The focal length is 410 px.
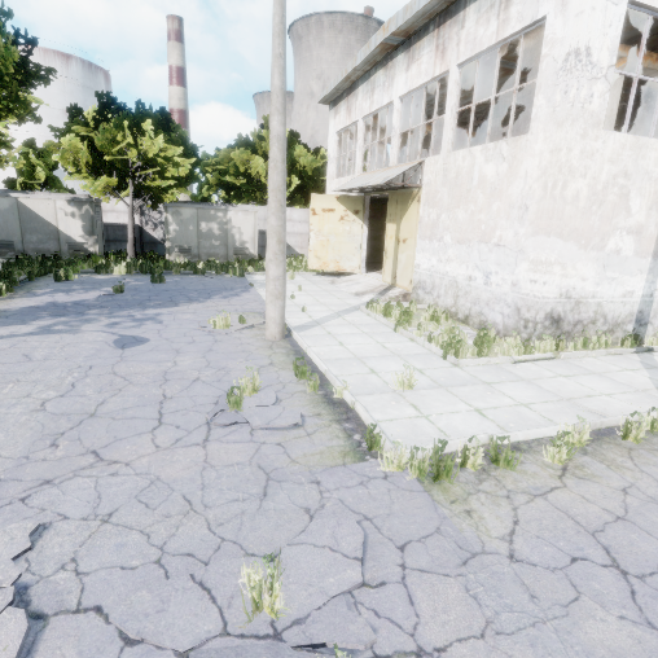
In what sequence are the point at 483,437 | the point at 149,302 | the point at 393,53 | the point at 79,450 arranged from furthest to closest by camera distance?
the point at 393,53 > the point at 149,302 > the point at 483,437 > the point at 79,450

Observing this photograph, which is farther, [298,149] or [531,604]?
[298,149]

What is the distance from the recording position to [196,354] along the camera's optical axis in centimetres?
920

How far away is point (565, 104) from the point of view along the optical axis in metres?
9.36

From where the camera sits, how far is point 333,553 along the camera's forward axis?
12.4ft

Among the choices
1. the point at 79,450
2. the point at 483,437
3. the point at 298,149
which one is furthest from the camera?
the point at 298,149

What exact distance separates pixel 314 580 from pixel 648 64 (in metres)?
17.4

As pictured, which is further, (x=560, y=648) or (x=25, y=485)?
(x=25, y=485)

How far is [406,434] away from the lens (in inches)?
240

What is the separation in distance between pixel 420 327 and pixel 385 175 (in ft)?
25.2

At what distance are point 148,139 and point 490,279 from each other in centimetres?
1890

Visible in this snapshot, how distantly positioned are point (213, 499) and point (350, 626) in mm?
2054

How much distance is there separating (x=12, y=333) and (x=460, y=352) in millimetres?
10569

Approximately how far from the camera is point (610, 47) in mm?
9053

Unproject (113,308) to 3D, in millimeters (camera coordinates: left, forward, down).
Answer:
(6638, 13010, -624)

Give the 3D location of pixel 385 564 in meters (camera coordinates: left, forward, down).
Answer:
(-0.52, 3.76, 2.14)

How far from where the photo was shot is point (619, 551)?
4.00m

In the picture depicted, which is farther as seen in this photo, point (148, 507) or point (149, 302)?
point (149, 302)

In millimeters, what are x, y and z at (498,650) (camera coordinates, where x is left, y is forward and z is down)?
(-1249, 3010, 2370)

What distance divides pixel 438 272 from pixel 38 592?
13.4m

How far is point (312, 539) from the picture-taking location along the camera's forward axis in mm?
3928

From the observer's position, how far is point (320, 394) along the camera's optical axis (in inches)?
290

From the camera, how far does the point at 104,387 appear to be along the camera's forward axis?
23.8ft
